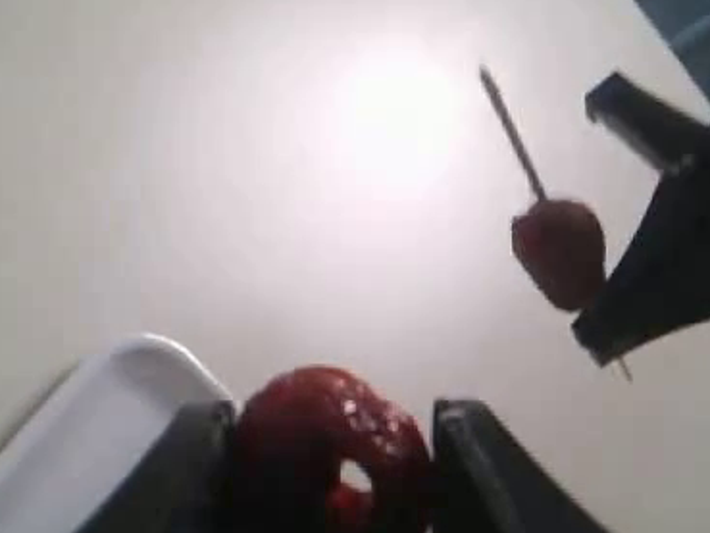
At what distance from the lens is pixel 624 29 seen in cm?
80.6

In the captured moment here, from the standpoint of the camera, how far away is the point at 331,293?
44.9 centimetres

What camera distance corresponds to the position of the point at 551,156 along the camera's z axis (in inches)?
25.08

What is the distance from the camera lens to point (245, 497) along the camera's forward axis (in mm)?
109

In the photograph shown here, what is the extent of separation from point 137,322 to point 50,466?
0.223ft

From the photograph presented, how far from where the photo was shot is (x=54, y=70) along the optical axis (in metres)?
0.393

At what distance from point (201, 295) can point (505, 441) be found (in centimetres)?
30.5

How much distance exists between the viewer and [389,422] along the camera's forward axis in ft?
0.362

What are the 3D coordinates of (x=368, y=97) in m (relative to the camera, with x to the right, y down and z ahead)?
(0.008, -0.096, 0.531)

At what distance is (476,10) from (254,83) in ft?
0.787

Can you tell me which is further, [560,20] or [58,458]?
[560,20]

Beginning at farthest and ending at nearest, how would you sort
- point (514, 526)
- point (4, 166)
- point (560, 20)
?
point (560, 20)
point (4, 166)
point (514, 526)

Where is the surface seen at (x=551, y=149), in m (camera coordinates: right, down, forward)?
(0.132, -0.079, 0.640)

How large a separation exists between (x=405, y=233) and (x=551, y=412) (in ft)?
0.416

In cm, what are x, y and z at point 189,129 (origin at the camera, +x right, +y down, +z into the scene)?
(-7.6, -6.3, 43.1)

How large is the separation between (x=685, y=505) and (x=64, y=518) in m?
0.389

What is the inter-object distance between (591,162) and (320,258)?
0.961ft

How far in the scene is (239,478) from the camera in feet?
0.360

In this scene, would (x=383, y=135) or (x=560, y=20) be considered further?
(x=560, y=20)

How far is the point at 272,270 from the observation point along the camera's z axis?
43.1 centimetres

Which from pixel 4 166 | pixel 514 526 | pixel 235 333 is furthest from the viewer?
pixel 235 333

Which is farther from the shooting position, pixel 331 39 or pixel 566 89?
pixel 566 89

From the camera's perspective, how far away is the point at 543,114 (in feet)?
2.147
